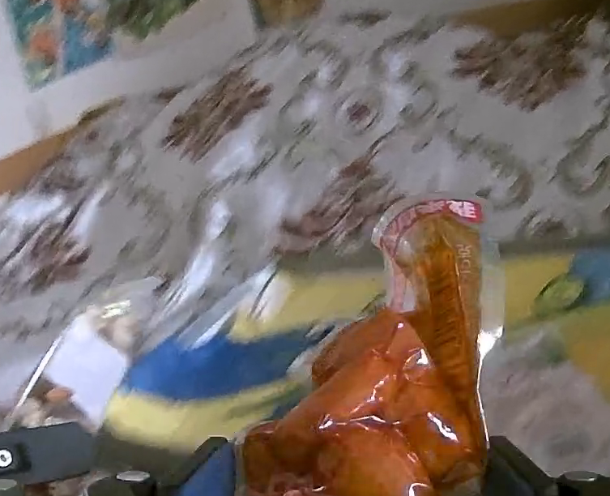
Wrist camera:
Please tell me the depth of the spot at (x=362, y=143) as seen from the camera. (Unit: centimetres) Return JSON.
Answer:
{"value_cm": 67.9}
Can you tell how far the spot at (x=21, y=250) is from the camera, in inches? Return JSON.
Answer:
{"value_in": 27.2}
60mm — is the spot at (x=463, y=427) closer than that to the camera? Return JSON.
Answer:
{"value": false}
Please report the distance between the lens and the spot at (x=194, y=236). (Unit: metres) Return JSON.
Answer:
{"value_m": 0.640}
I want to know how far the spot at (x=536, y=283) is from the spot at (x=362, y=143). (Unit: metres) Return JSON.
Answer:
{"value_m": 0.314}
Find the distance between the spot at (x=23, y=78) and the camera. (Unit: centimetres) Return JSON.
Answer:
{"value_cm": 128.7}
